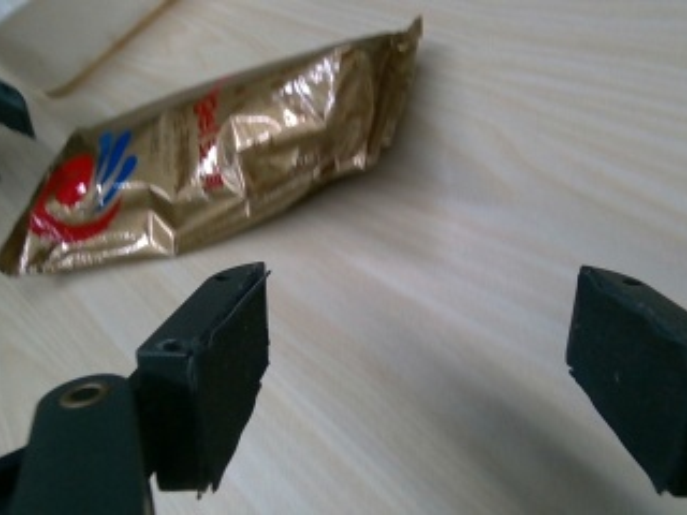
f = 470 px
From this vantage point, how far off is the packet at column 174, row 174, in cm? I'd say 19 cm.
